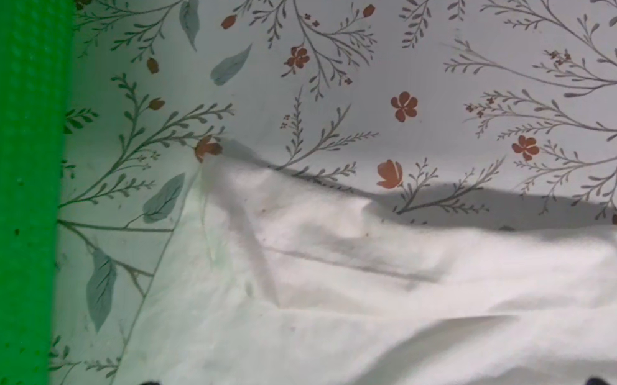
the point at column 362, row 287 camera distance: 23 centimetres.
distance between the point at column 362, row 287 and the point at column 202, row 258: 9 centimetres.
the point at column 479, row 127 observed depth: 23 centimetres.
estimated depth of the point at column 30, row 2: 22 centimetres.
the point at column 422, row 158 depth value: 24 centimetres.
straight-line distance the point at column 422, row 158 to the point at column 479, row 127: 4 centimetres.
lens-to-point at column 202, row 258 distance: 24 centimetres.
